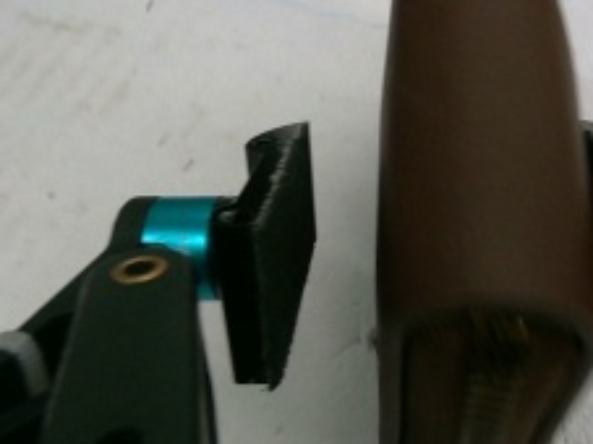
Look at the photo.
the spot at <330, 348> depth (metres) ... 0.148
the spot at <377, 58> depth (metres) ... 0.190
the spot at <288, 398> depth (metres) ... 0.144
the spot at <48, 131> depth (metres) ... 0.209
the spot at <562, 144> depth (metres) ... 0.082
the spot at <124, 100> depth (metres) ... 0.208
